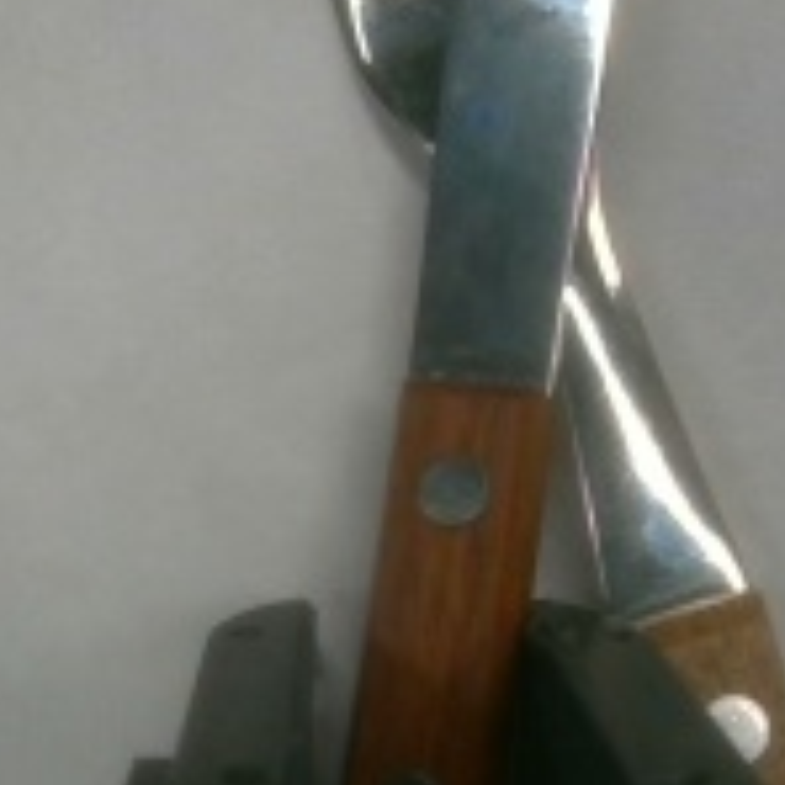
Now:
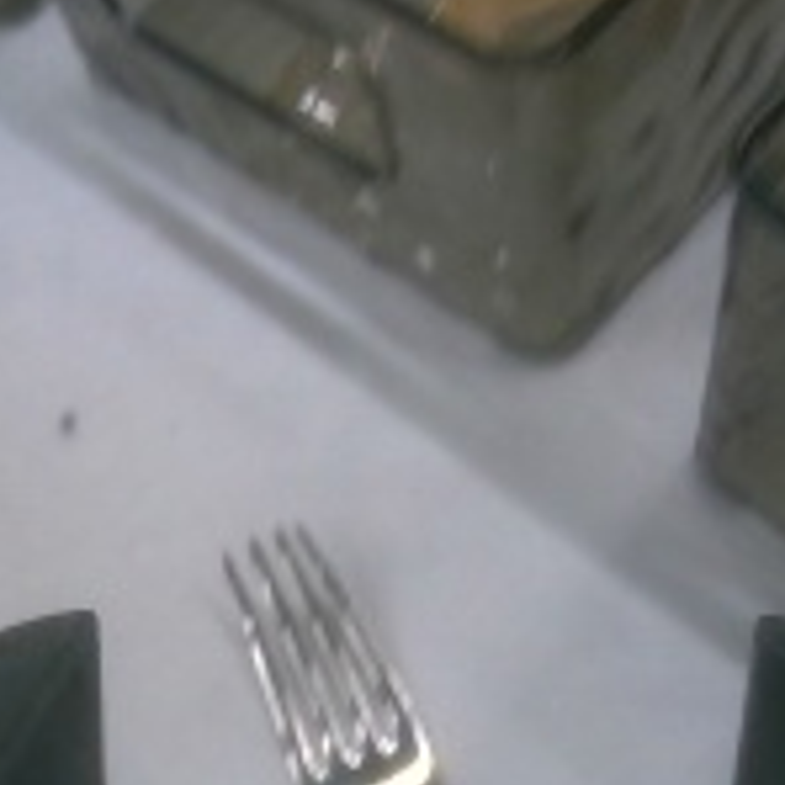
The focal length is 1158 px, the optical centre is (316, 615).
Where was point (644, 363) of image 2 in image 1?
out of view
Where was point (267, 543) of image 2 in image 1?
out of view
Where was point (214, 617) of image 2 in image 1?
out of view
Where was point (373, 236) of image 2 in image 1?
out of view
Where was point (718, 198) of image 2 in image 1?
out of view
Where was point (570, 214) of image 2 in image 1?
out of view
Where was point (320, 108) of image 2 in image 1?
out of view
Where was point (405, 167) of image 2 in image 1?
out of view
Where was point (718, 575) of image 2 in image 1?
out of view
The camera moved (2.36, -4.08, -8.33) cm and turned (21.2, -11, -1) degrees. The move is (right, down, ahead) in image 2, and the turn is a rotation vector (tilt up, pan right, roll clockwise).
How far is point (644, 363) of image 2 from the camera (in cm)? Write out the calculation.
Same point in image 1: out of view, so can't triangulate
Depth ≈ 22.2 cm
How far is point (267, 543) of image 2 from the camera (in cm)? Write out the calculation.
Same point in image 1: out of view, so can't triangulate
Depth ≈ 22.5 cm
